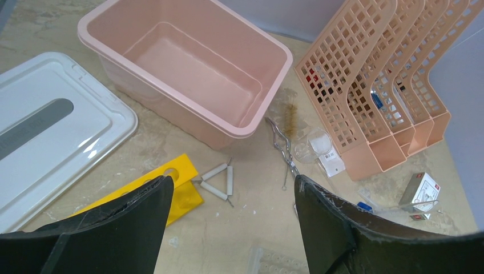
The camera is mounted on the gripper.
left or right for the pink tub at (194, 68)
Left
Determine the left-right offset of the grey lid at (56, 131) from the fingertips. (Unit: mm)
297 mm to the left
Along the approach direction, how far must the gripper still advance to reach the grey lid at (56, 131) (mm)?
192 mm
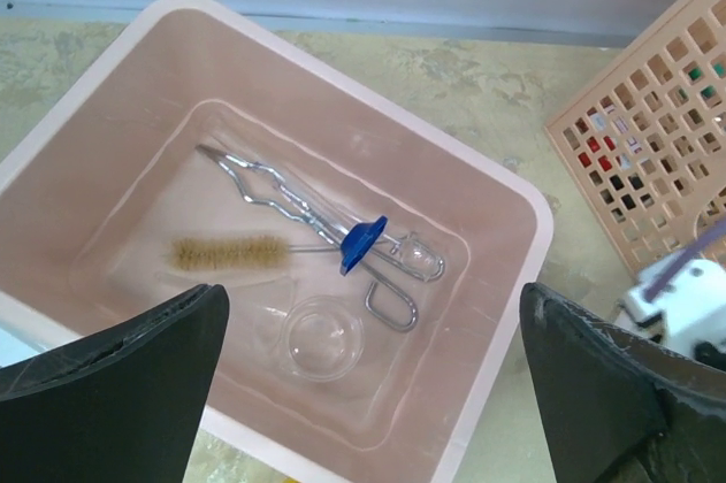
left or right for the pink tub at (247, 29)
Left
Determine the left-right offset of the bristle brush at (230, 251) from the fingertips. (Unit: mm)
128 mm to the left
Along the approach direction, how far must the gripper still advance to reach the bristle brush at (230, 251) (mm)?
166 mm
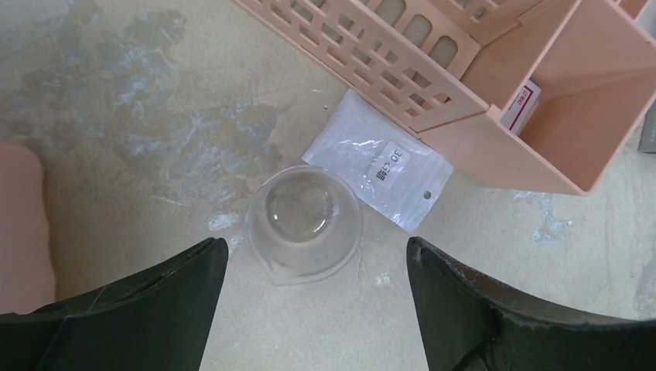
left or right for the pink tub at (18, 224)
Left
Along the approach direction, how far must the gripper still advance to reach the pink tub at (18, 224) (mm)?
21 mm
